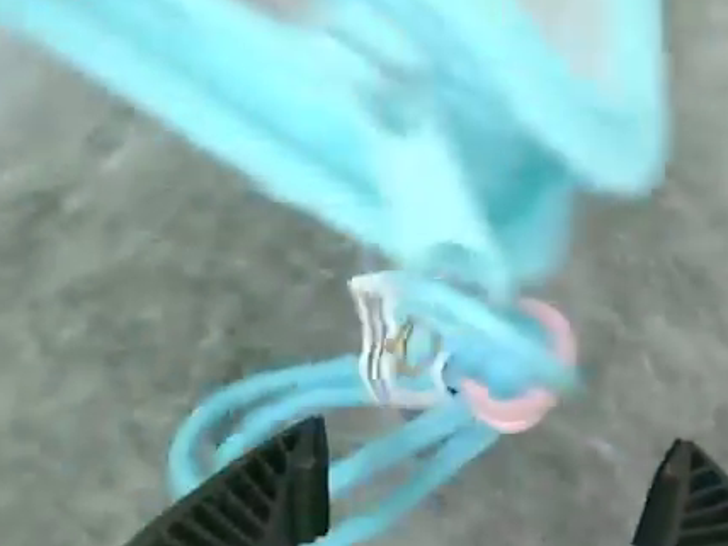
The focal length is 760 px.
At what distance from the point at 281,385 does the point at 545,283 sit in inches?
2.98

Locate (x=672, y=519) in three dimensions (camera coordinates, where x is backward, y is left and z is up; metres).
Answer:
(-0.102, -0.042, -0.034)

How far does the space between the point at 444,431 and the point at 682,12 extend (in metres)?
0.14

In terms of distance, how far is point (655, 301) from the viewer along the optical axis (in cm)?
20.8

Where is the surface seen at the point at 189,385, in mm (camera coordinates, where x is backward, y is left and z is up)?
(-193, 44, -28)

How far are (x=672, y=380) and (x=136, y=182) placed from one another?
0.15 m

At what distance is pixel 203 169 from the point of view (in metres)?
0.20

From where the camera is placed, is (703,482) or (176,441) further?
(176,441)

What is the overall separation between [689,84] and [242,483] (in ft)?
0.59

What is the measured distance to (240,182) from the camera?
0.20m

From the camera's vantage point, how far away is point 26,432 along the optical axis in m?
0.19

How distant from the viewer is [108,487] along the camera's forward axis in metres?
0.19

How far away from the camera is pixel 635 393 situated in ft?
0.66

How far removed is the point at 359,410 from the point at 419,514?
1.20 inches

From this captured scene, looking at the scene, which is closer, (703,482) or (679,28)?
(703,482)

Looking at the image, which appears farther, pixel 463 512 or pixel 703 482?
pixel 463 512

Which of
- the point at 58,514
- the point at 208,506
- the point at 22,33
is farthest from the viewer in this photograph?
the point at 22,33

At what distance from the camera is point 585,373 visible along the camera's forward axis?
20.2cm

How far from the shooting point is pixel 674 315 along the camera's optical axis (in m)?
0.21

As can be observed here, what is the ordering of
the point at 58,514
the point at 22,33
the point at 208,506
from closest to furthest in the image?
the point at 208,506 → the point at 58,514 → the point at 22,33

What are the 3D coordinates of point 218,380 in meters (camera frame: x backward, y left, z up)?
(-0.194, 0.037, -0.027)

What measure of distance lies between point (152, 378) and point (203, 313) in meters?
0.02

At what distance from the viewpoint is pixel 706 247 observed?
0.699 ft
